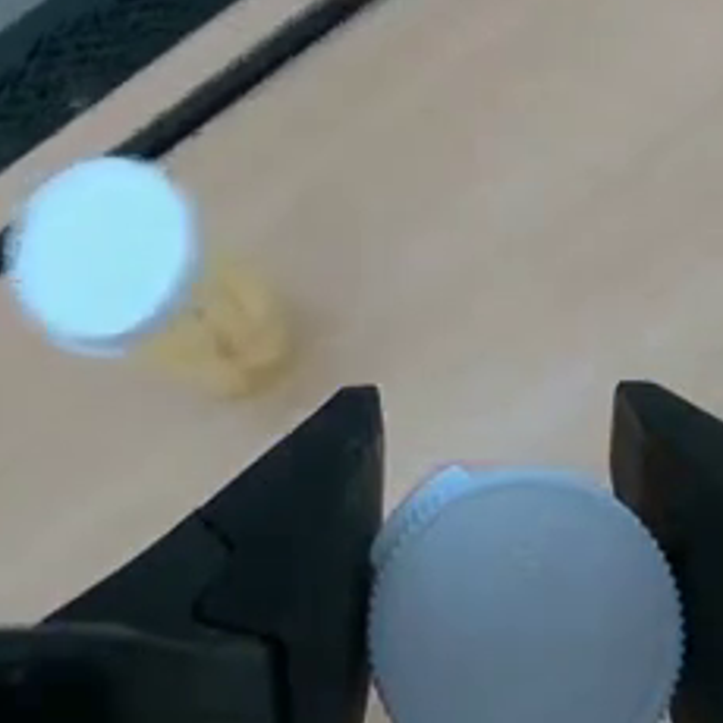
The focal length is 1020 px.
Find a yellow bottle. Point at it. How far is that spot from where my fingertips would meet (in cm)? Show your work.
Where the fingertips would meet: pixel (496, 434), depth ~ 11.0 cm
Yellow bottle: pixel (124, 290), depth ~ 13.6 cm
Ahead = object depth - fingertip depth = 13.6 - 11.0 = 2.6 cm
Right of the fingertips ~ -4.7 cm
Down from the fingertips ~ -1.4 cm
Total distance = sqrt(ahead**2 + right**2 + down**2) = sqrt(2.6**2 + (-4.7)**2 + (-1.4)**2) = 5.6 cm
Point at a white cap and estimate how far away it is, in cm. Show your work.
Position in the image: (523, 633)
Opposite edges: (369, 631), (680, 631)
Size in the image = 680 - 369 = 311 px
Real size ~ 2.4 cm
Depth = focal length * real size / size in the image = 1020 * 2.4 / 311 = 7.9 cm
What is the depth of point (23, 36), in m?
0.62
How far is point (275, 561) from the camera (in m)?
0.07
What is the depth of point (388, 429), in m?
0.19
